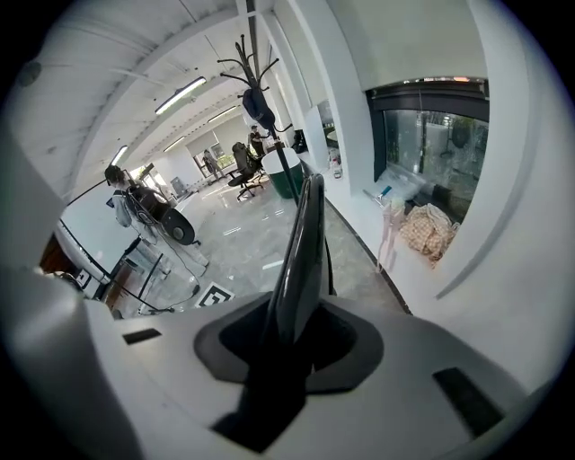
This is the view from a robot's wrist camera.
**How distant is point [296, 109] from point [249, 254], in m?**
Approximately 1.912 m

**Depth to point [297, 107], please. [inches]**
Approximately 51.4 in

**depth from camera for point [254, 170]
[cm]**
Approximately 309.3 cm

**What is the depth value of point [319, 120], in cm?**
Approximately 137.8 cm

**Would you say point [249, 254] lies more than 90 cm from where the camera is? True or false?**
True

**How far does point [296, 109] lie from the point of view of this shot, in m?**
Approximately 1.384 m

